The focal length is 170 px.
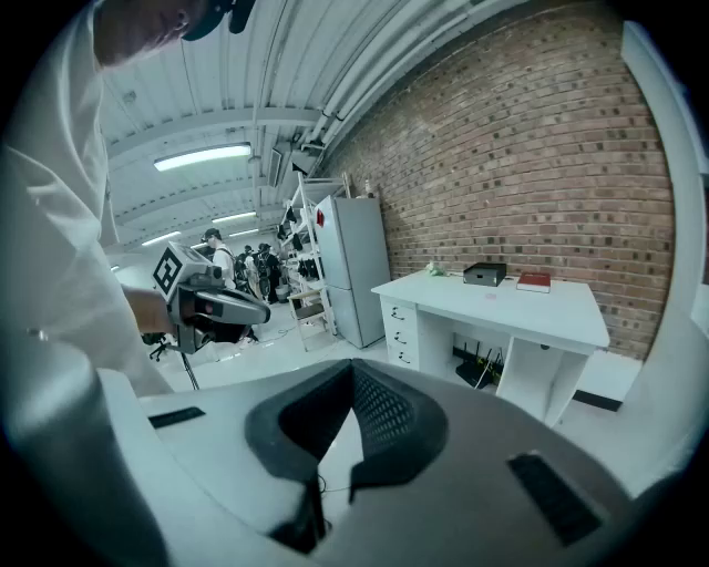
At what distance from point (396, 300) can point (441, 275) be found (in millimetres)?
429

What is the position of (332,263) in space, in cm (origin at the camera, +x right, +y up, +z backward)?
(-20.9, 17.2, -162.4)

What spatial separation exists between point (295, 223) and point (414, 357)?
236.0cm

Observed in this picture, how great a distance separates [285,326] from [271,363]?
3.264 ft

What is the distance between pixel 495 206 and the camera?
0.808 m

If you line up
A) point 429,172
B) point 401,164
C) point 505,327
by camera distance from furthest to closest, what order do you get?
point 401,164
point 429,172
point 505,327

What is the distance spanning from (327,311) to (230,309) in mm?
1734

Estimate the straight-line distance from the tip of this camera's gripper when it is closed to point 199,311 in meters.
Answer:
0.216

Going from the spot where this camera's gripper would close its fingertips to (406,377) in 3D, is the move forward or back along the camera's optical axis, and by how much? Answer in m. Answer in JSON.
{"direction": "back", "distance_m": 0.023}

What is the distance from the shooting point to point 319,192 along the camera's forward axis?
6.710 feet

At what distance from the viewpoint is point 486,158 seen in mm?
739

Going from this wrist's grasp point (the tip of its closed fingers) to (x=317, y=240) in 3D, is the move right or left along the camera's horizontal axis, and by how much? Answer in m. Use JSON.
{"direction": "left", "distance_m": 0.415}

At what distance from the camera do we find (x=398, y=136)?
1.217 m

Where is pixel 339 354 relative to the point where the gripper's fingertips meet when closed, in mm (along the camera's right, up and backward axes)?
(-147, -733, -1562)

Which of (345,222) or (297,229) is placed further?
(297,229)

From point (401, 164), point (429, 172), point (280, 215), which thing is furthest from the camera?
point (280, 215)

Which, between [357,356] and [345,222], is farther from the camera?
[357,356]

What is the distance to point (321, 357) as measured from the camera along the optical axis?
1673 millimetres

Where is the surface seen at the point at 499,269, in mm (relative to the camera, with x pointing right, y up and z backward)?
(828, 62, -777)

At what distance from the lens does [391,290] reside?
107.1 centimetres

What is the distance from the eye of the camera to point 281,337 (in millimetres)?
2251

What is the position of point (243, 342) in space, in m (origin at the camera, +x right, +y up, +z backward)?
(-1.705, -0.959, -2.205)

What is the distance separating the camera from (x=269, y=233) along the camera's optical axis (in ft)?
14.969

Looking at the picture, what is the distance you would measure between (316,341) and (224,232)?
4.250 m

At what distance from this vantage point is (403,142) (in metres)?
1.195

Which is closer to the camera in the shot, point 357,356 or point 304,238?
point 357,356

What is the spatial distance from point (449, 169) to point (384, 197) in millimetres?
736
